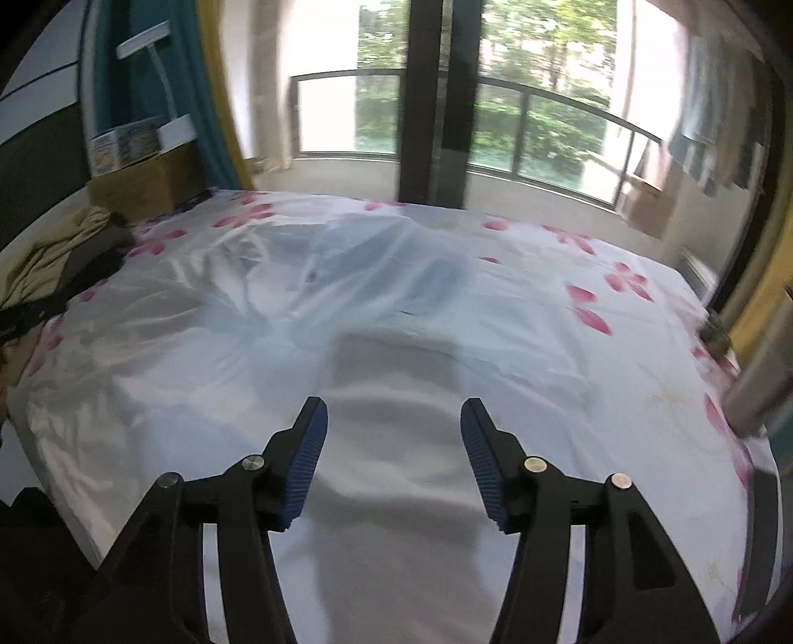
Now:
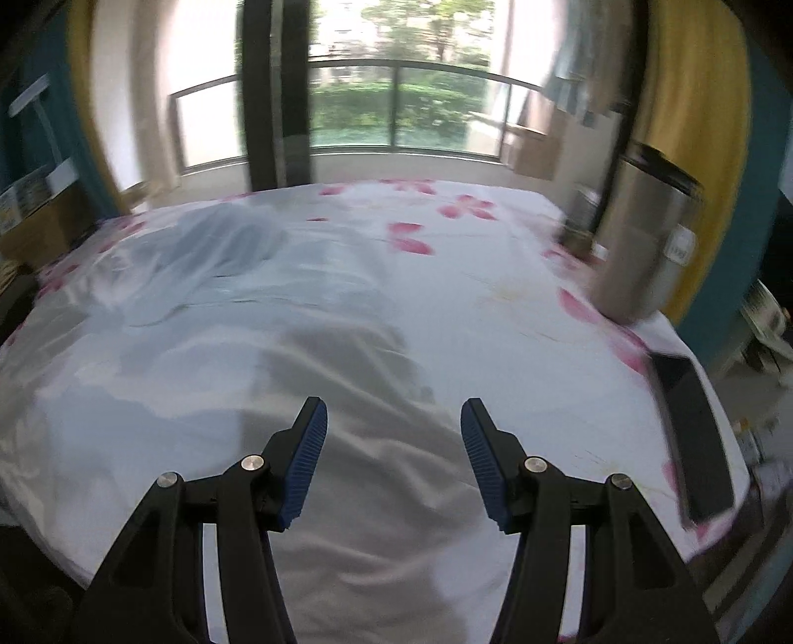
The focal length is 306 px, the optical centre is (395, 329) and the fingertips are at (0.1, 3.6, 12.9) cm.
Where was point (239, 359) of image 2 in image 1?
[443, 432]
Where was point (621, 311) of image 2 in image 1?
[744, 427]
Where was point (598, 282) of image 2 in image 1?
[732, 393]
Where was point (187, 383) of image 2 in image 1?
[372, 447]
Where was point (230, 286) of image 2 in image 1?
[418, 328]
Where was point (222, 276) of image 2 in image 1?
[409, 313]
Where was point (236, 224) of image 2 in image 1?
[424, 252]
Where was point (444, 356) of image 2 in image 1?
[634, 458]
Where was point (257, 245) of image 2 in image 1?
[453, 286]
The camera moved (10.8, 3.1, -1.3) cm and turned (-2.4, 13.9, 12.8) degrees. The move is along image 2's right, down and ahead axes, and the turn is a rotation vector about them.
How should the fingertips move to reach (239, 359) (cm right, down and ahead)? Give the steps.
In image 1: (443, 432)
Lens distortion: too large to triangulate
Depth by eye ~ 19.7 cm
Right of the camera ~ -11.1 cm
Down from the camera ~ 2.2 cm
From the fingertips = (right, down, depth) - fingertips = (-11.1, 2.2, 19.7) - (0.1, 3.6, 12.9) = (-11.2, -1.4, 6.8) cm
Is that point where the fingertips would close? no
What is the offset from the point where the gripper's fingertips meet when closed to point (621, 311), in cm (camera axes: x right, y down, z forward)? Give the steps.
In image 1: (744, 427)
Lens distortion: too large to triangulate
Depth by eye ~ 21.8 cm
Right of the camera ~ 20.2 cm
Down from the camera ~ -1.6 cm
From the fingertips = (right, down, depth) - fingertips = (20.2, -1.6, 21.8) - (0.1, 3.6, 12.9) = (20.1, -5.2, 8.9) cm
Is that point where the fingertips would close? no
